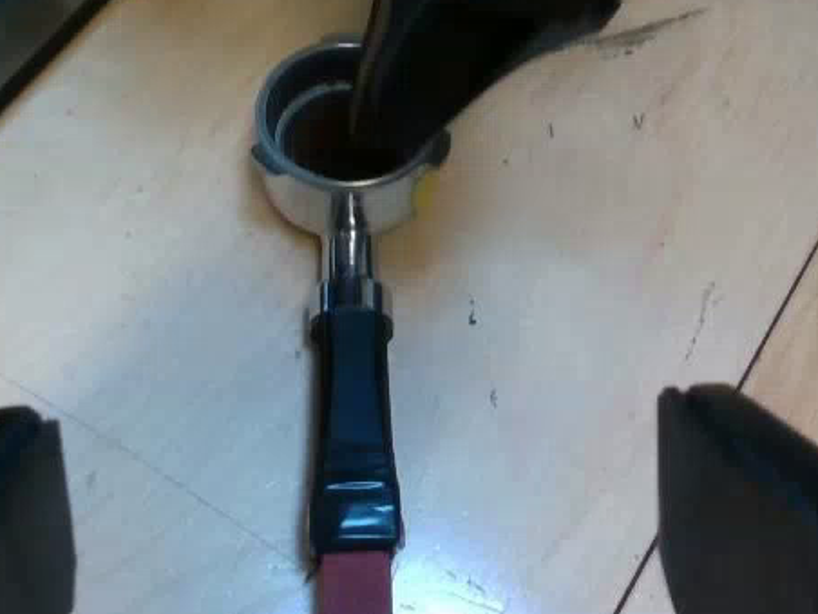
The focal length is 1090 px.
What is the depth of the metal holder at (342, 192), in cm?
34.2
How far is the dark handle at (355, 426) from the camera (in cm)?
31.5
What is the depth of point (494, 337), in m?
0.352
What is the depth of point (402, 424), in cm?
33.9
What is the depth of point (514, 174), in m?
0.379
